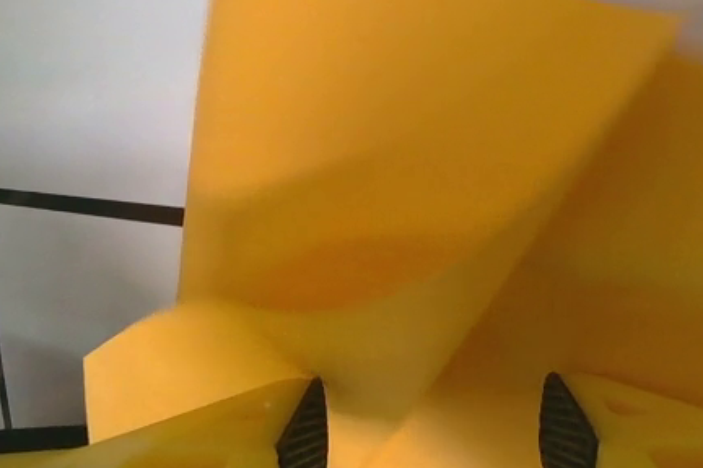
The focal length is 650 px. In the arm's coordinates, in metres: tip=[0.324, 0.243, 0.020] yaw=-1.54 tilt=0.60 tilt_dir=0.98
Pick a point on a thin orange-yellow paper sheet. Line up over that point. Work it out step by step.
Thin orange-yellow paper sheet: at (471, 186)
Spot straight below the gripper: (454, 391)
Gap right in the image ~ 0.004 m
Gap up in the image ~ 0.033 m
Image right, in the arm's axes = (cos(yaw), sin(yaw)) = (cos(-1.54), sin(-1.54)) = (0.031, -1.000)
Image up, in the arm's axes = (-sin(yaw), cos(yaw)) = (1.000, 0.031)
Move = gap right * image right + gap up * image up = 0.004 * (0.031, -1.000) + 0.033 * (1.000, 0.031) = (0.033, -0.003) m
Goal = tip + move = (0.324, 0.243) + (0.033, -0.003) = (0.357, 0.240) m
Length of the move = sqrt(0.033**2 + (-0.003)**2) = 0.033 m
Lined up before moving (within 0.02 m)? 0.033 >= 0.02, so no
